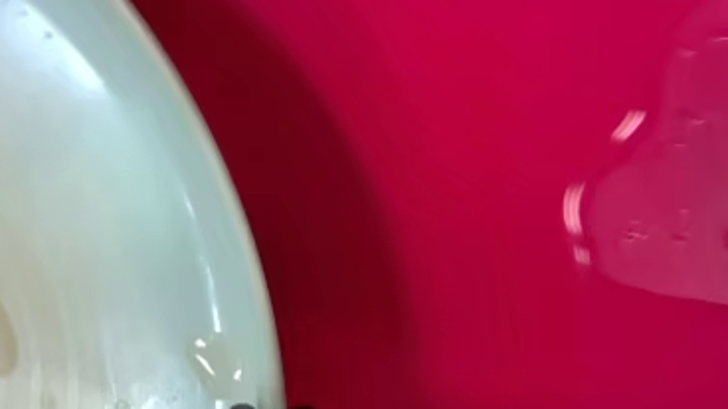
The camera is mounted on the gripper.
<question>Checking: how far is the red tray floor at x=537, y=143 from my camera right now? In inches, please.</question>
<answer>3.9</answer>
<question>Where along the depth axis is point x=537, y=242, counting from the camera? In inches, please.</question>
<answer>4.0</answer>
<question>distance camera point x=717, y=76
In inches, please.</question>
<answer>3.8</answer>
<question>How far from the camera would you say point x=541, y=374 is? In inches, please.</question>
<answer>4.2</answer>
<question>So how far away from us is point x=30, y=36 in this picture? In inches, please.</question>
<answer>3.4</answer>
